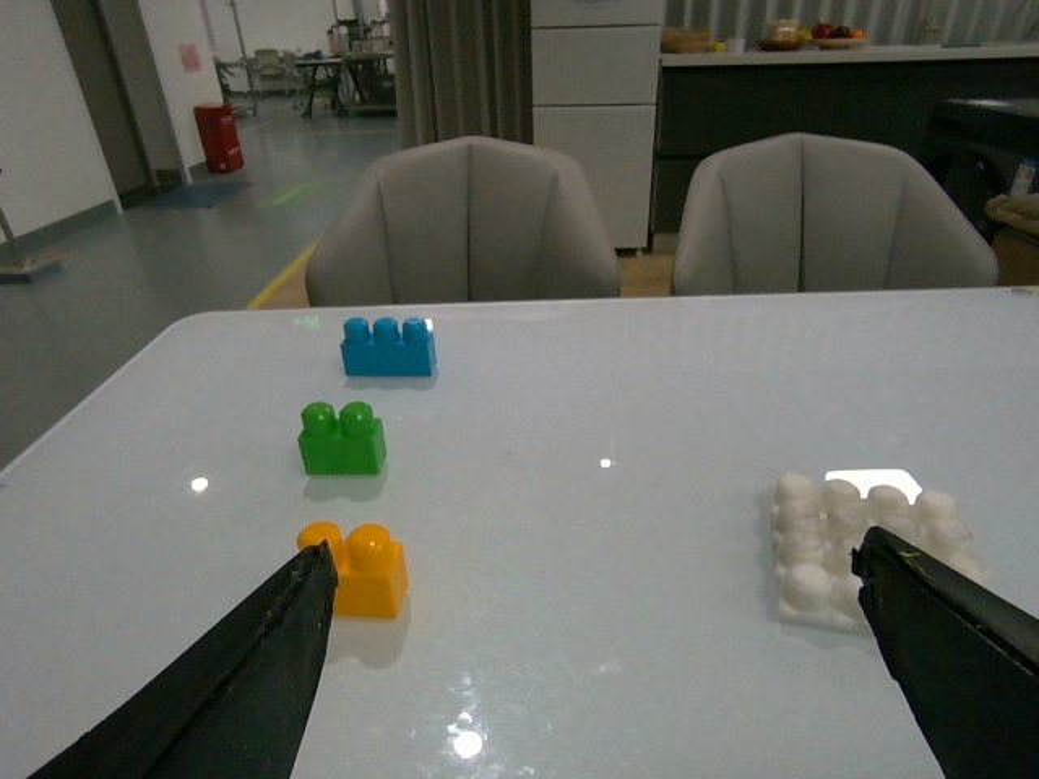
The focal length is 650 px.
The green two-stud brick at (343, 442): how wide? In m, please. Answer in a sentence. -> From the image, the width of the green two-stud brick at (343, 442) is estimated at 0.070 m.
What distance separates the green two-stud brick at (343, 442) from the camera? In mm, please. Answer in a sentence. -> The green two-stud brick at (343, 442) has a depth from the camera of 531 mm.
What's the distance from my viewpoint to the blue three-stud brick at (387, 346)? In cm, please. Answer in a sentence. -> The camera sees the blue three-stud brick at (387, 346) at a depth of 68.5 cm.
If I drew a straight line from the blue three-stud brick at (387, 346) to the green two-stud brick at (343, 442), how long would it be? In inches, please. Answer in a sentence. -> As the crow flies, the blue three-stud brick at (387, 346) to the green two-stud brick at (343, 442) is 7.1 in.
